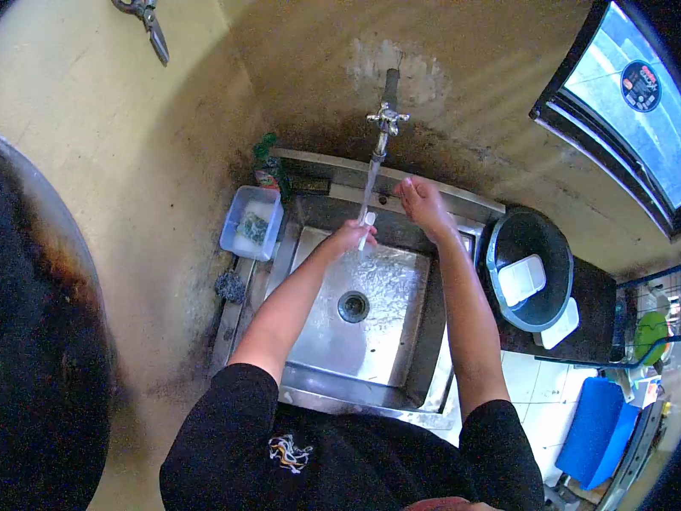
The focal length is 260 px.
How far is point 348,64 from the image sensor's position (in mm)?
406

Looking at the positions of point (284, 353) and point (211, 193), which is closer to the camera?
point (284, 353)

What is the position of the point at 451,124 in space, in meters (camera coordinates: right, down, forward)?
(0.252, -0.291, 0.493)

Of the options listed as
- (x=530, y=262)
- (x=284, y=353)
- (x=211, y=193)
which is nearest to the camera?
(x=284, y=353)

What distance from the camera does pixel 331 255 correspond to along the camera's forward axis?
552 mm

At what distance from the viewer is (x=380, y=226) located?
3.071 ft

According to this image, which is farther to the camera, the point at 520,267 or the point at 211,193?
the point at 520,267

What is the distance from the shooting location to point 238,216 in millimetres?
631

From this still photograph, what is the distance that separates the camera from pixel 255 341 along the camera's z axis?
0.353 meters

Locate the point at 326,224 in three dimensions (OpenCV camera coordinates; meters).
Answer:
(-0.049, -0.114, 0.947)

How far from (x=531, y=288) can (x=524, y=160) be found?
1.323ft

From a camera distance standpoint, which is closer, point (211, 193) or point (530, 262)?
point (211, 193)

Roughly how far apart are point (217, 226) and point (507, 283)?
0.805 meters

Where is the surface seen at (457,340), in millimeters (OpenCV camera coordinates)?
(190, 133, 372)

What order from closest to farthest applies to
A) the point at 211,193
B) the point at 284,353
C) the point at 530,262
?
the point at 284,353
the point at 211,193
the point at 530,262

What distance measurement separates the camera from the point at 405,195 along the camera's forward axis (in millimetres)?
433

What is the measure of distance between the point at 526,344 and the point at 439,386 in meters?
0.407

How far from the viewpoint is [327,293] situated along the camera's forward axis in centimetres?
86.7

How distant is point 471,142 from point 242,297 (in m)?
0.680

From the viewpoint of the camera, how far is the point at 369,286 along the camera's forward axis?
87.9 centimetres

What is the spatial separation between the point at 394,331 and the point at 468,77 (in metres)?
0.759

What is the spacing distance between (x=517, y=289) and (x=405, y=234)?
0.441 meters

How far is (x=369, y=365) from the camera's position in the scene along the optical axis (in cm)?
81.4
